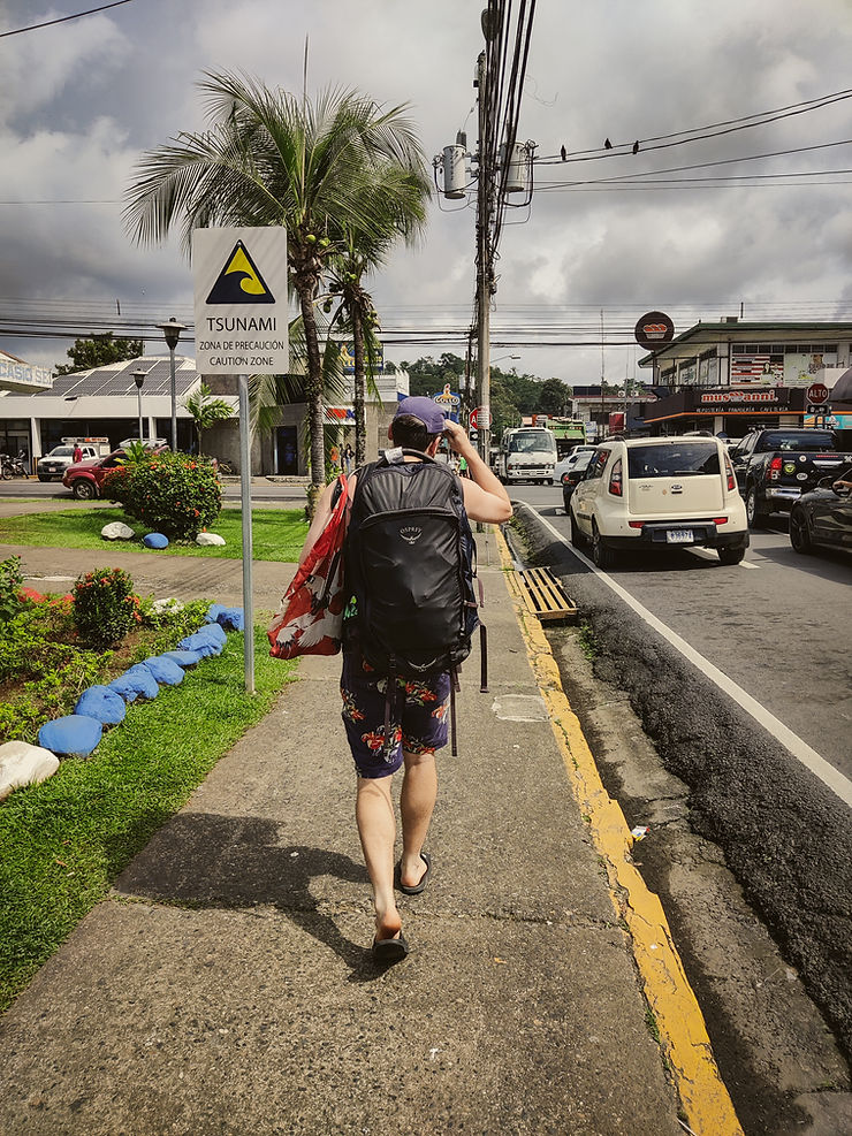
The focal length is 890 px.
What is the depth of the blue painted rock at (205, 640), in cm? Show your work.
Opposite edges: (177, 650), (218, 624)
Physical size ≈ 34.9 cm
Size in the image = √((218 - 177)² + (650 - 624)²) = 49 px
Depth = focal length × physical size / size in the image = 890 × 34.9 / 49 = 633.9 cm
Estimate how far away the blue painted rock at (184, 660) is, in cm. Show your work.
Opposite edges: (161, 654), (201, 658)
Physical size ≈ 27.0 cm
Size in the image = √((201 - 161)² + (658 - 654)²) = 40 px
Depth = focal length × physical size / size in the image = 890 × 27.0 / 40 = 600.8 cm
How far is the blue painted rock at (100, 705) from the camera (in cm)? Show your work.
Opposite edges: (80, 696), (125, 714)
Physical size ≈ 26.7 cm
Size in the image = √((125 - 80)² + (714 - 696)²) = 48 px
Depth = focal length × physical size / size in the image = 890 × 26.7 / 48 = 495.1 cm
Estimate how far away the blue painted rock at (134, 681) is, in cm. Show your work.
Opposite edges: (114, 691), (147, 667)
Physical size ≈ 24.0 cm
Size in the image = √((147 - 114)² + (691 - 667)²) = 41 px
Depth = focal length × physical size / size in the image = 890 × 24.0 / 41 = 521.0 cm
